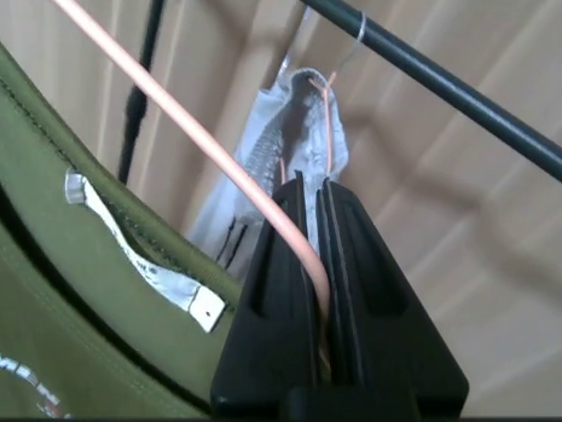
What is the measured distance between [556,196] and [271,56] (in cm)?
44.3

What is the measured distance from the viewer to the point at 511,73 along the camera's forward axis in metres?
0.46

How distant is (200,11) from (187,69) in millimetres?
107

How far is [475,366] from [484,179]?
36.5 cm

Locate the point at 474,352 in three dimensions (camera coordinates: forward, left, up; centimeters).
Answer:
(67.9, -33.8, -24.7)

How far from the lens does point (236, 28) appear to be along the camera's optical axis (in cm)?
61.7

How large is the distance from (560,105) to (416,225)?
24.8cm

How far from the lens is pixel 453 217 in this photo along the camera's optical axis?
583 millimetres

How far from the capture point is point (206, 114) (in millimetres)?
753

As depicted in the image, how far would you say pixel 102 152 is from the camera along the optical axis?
0.99m

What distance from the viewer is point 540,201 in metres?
0.51

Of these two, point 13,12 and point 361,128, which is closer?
point 361,128

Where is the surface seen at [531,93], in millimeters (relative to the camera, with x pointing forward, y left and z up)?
(466, -300, 141)

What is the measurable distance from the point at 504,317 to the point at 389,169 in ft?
0.98

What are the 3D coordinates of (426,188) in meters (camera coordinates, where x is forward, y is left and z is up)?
(0.584, -0.216, 0.034)

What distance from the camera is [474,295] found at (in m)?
0.63

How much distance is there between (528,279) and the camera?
571mm

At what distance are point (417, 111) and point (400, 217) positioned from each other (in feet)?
0.56

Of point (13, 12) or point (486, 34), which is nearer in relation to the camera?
point (486, 34)

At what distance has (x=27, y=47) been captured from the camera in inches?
35.23

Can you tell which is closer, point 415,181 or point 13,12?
point 415,181
